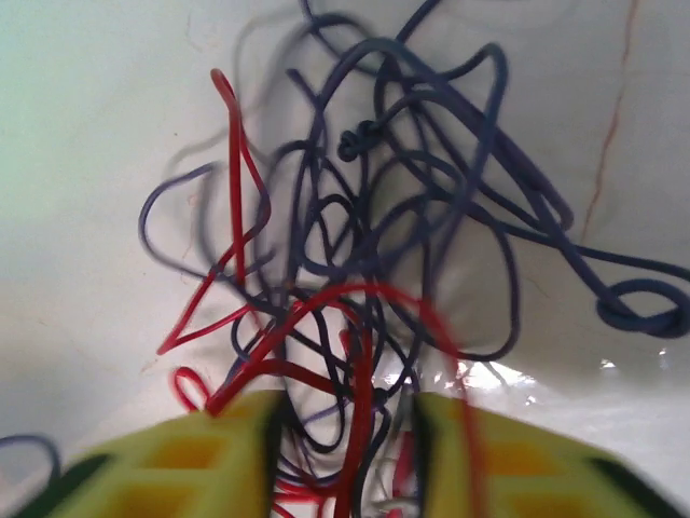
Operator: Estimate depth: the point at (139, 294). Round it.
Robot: The depth of the point at (139, 294) is 15 cm.
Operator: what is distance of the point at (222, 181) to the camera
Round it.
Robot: The depth of the point at (222, 181) is 12 cm.
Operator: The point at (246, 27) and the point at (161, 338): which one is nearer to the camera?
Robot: Weighing the point at (246, 27) against the point at (161, 338) for camera distance, the nearer is the point at (246, 27).
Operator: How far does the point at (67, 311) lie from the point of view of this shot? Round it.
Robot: Relative to the camera, the point at (67, 311) sits at a depth of 18 cm.
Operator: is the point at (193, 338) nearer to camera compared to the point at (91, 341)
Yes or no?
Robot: yes
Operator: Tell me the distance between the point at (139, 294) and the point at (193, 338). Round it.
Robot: A string stretched from the point at (139, 294) to the point at (193, 338) would measure 3 cm.
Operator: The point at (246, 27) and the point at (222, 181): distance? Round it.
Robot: In the real scene, the point at (246, 27) and the point at (222, 181) are separated by 4 cm, point to point.
